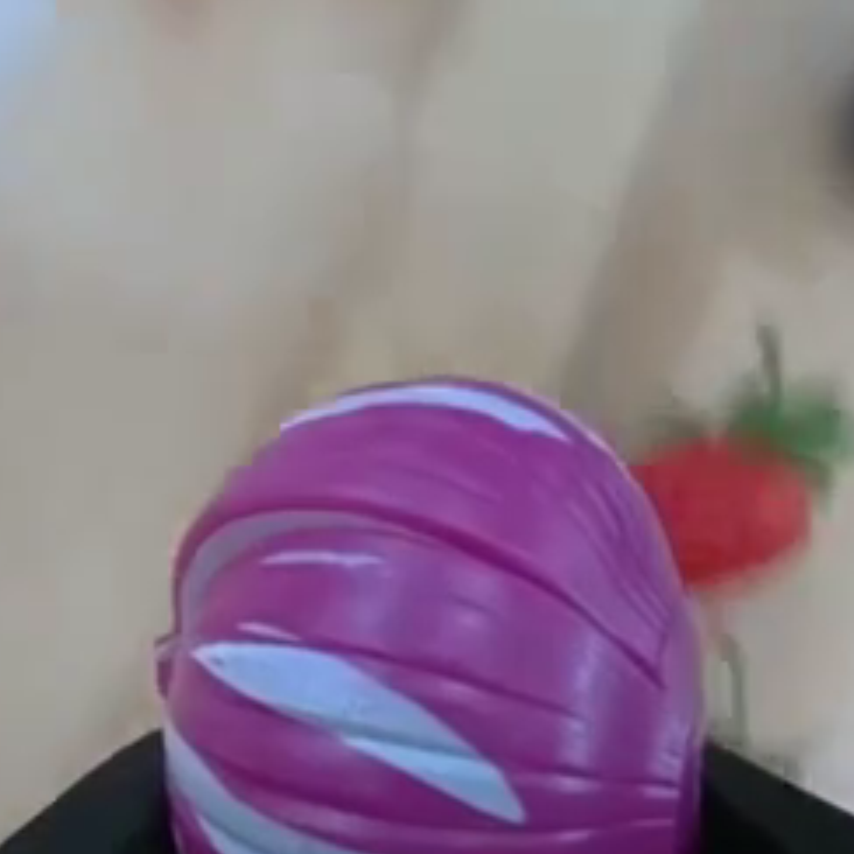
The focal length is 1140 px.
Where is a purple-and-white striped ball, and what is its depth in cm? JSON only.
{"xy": [421, 719], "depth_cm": 7.5}
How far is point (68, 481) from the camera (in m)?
0.19
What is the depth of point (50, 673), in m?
0.18
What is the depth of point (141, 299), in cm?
19.9
